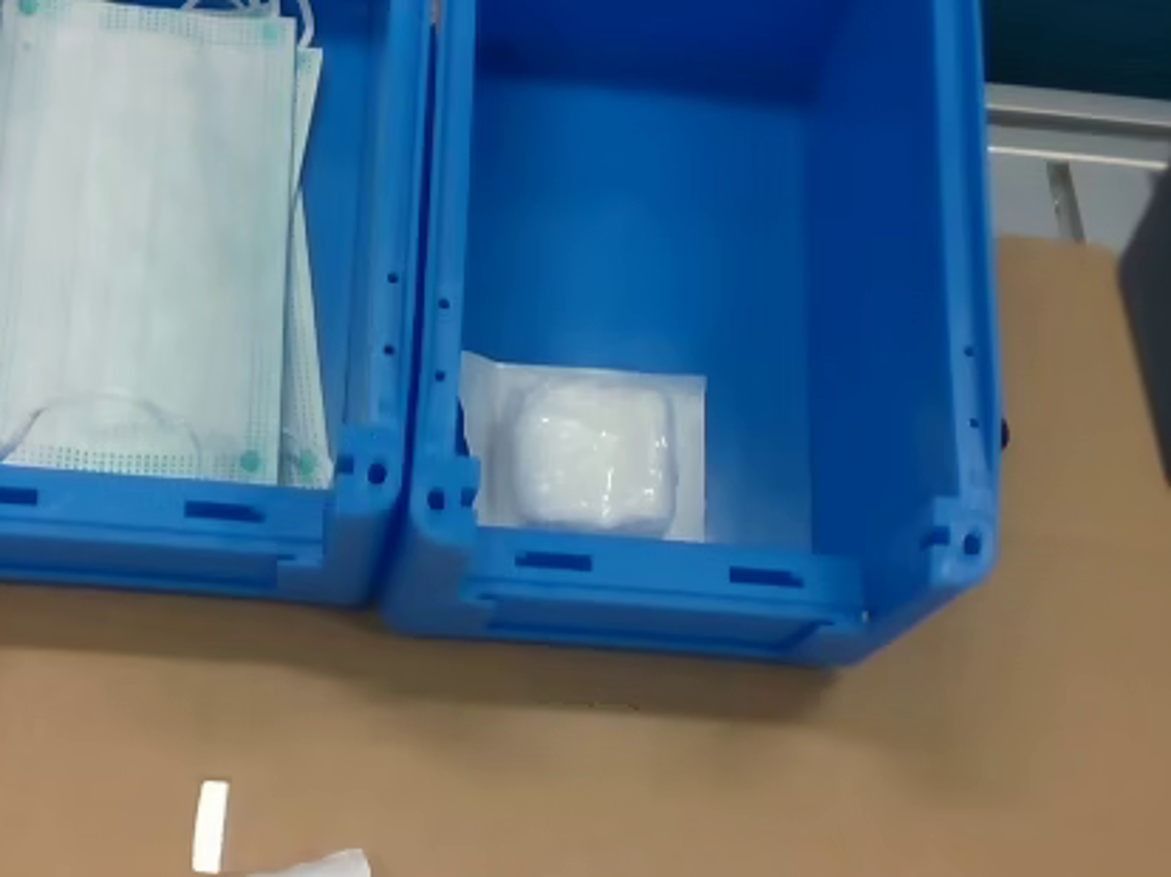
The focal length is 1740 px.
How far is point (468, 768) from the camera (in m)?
0.508
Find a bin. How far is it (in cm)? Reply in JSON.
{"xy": [714, 97], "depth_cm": 61.1}
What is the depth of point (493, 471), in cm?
54.1
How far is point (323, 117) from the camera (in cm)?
58.7
